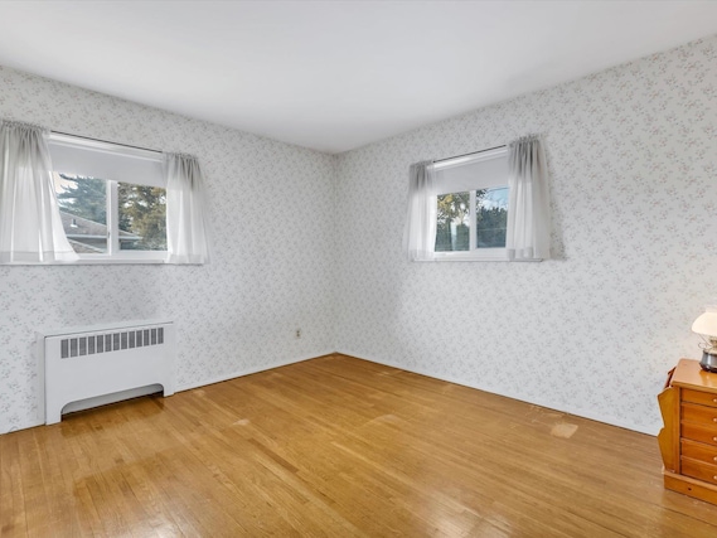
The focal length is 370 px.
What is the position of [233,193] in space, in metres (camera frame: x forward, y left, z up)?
(3.90, 1.29, 0.79)

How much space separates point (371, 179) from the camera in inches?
175

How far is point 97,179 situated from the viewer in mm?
3158

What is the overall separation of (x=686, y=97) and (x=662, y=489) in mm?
2407

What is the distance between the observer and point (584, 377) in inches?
109

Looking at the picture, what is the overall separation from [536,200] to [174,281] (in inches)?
129

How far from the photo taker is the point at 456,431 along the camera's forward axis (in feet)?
8.49

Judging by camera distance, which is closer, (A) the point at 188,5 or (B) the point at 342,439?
(A) the point at 188,5

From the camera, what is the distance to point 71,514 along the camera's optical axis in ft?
5.95

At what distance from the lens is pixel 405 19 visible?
6.90ft

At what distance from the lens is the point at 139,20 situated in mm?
2164

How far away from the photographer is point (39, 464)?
227 cm

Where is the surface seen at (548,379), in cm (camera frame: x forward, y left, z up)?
(297, -158, -92)

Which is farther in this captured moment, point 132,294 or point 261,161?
point 261,161

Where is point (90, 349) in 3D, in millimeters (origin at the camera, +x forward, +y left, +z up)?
(2950, 2075, -626)

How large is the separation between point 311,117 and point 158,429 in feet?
9.63

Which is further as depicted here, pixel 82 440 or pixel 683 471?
pixel 82 440

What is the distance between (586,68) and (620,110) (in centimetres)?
39

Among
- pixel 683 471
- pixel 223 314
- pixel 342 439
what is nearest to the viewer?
pixel 683 471

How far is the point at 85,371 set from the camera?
9.64 ft

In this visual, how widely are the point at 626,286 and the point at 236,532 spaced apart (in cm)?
284

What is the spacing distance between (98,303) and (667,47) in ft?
15.0

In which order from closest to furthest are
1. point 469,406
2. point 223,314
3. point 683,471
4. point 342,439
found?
point 683,471
point 342,439
point 469,406
point 223,314
